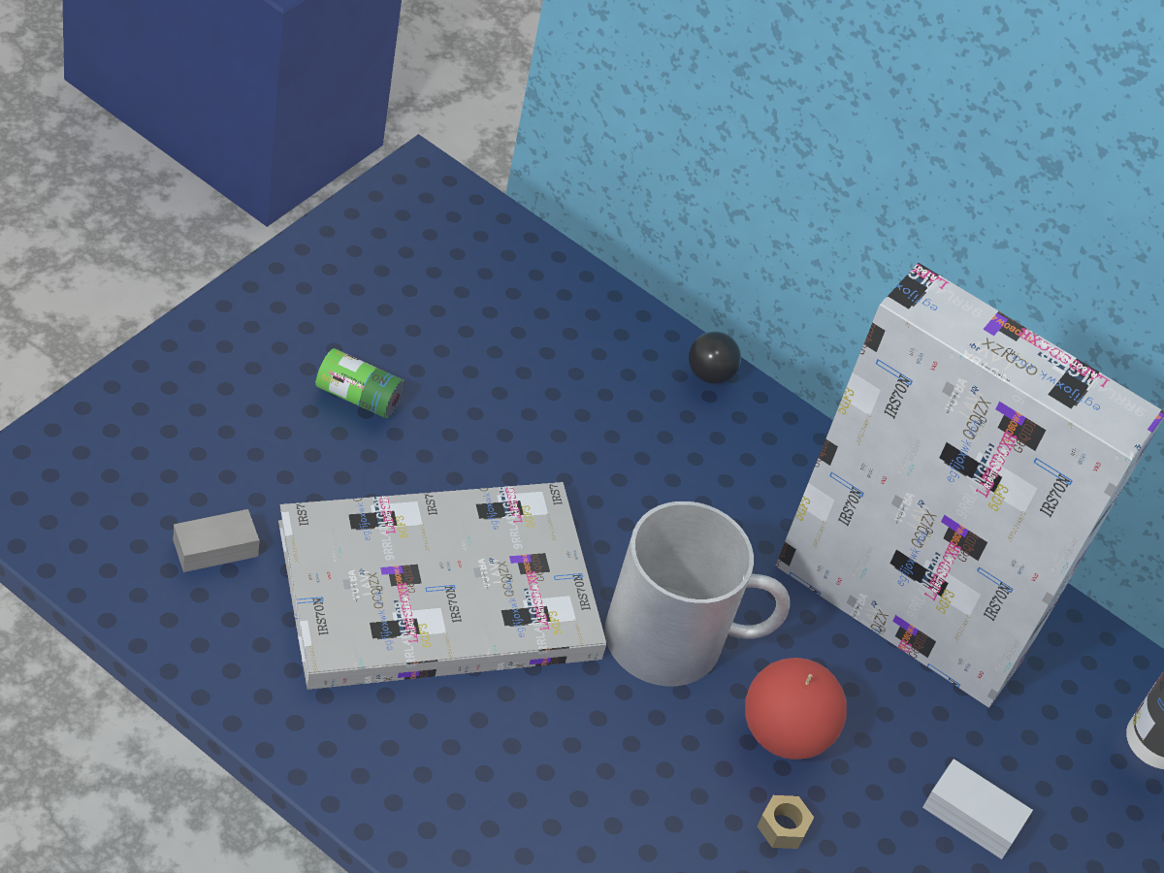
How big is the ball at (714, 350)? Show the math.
Real size ≈ 4.1 cm
Opposite edges: (714, 332), (714, 383)
Size in the image = 383 - 332 = 51 px
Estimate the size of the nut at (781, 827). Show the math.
Real size ≈ 4.0 cm
Opposite edges: (772, 847), (797, 796)
Size in the image = √((797 - 772)² + (847 - 796)²) = 57 px
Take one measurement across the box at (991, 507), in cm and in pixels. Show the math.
Real size ≈ 19.5 cm
Opposite edges: (836, 413), (1079, 561)
Size in the image = √((1079 - 836)² + (561 - 413)²) = 285 px
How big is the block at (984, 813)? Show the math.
Real size ≈ 6.5 cm
Opposite edges: (937, 783), (1017, 834)
Size in the image = √((1017 - 937)² + (834 - 783)²) = 95 px
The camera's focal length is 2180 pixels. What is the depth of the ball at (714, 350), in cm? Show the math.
Distance from the camera = focal length × real size / size in the image = 2180 × 4.1 / 51 = 175.3 cm
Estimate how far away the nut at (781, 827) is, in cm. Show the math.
Distance from the camera = focal length × real size / size in the image = 2180 × 4.0 / 57 = 153.0 cm
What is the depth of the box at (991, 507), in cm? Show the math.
Distance from the camera = focal length × real size / size in the image = 2180 × 19.5 / 285 = 149.2 cm
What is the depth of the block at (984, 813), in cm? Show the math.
Distance from the camera = focal length × real size / size in the image = 2180 × 6.5 / 95 = 149.2 cm
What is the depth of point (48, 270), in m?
2.975
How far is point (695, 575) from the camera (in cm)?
162.3
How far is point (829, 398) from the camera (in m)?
2.044
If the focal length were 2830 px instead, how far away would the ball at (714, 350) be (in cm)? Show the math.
Distance from the camera = focal length × real size / size in the image = 2830 × 4.1 / 51 = 227.5 cm
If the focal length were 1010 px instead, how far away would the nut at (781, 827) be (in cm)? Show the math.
Distance from the camera = focal length × real size / size in the image = 1010 × 4.0 / 57 = 70.9 cm
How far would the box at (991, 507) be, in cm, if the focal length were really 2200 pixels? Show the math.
Distance from the camera = focal length × real size / size in the image = 2200 × 19.5 / 285 = 150.5 cm
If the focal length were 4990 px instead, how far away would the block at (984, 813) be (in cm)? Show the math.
Distance from the camera = focal length × real size / size in the image = 4990 × 6.5 / 95 = 341.4 cm
